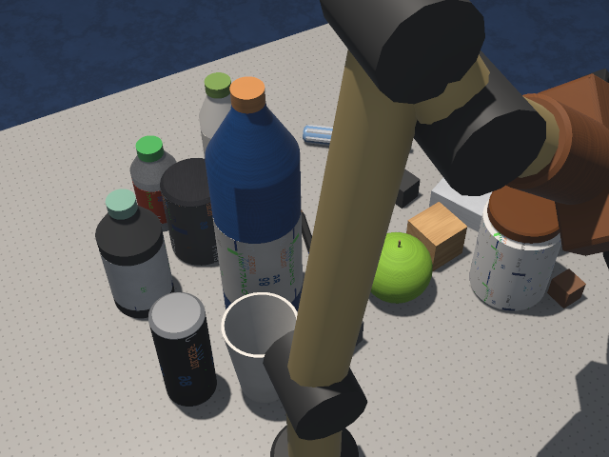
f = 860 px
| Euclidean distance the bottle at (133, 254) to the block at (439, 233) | 34.0 centimetres |
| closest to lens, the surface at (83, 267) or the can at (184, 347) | the can at (184, 347) |
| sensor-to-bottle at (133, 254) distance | 87.8 centimetres |
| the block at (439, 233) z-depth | 97.4 centimetres |
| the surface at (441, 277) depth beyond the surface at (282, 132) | 22.0 centimetres |
